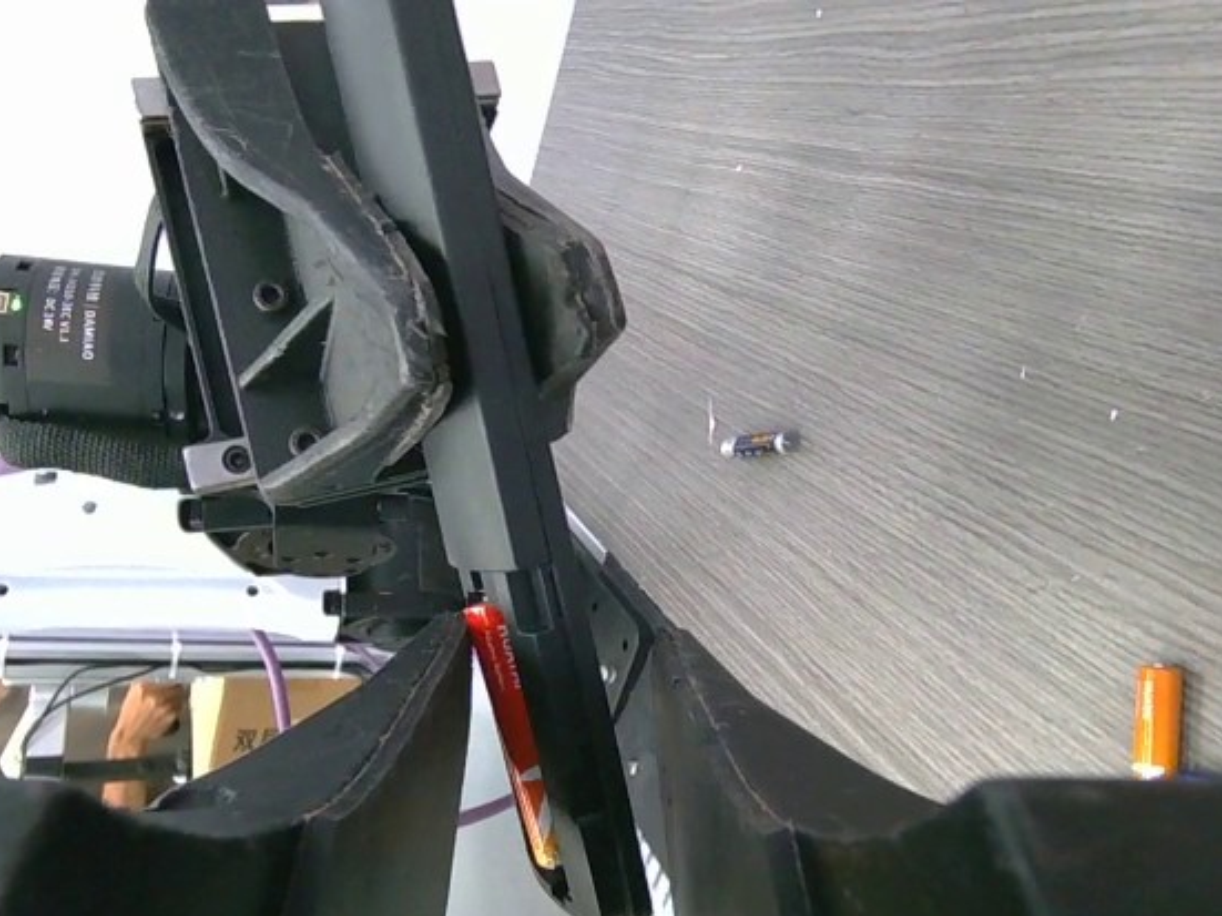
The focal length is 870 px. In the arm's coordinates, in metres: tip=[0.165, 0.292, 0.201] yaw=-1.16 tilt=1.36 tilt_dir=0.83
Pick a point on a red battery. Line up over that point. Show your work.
Red battery: at (508, 744)
Where the gripper would land: (1157, 674)
Error right in the picture ≈ 0.006 m (as if seen from straight overhead; perspective puts the point's pixel left of the landing spot)
Error up in the picture ≈ -0.019 m
Picture right, in the arm's axes = (cos(yaw), sin(yaw)) = (cos(-1.16), sin(-1.16)) = (0.399, -0.917)
Picture up, in the arm's axes = (-sin(yaw), cos(yaw)) = (0.917, 0.399)
Move = error right × picture right + error up × picture up = 0.006 × (0.399, -0.917) + (-0.019) × (0.917, 0.399) = (-0.015, -0.013) m
New position = tip + move = (0.165, 0.292) + (-0.015, -0.013) = (0.150, 0.279) m
Length of the move = √((-0.015)² + (-0.013)²) = 0.01985 m
Already lined up (within 0.02 m)? 0.01985 < 0.02, so yes
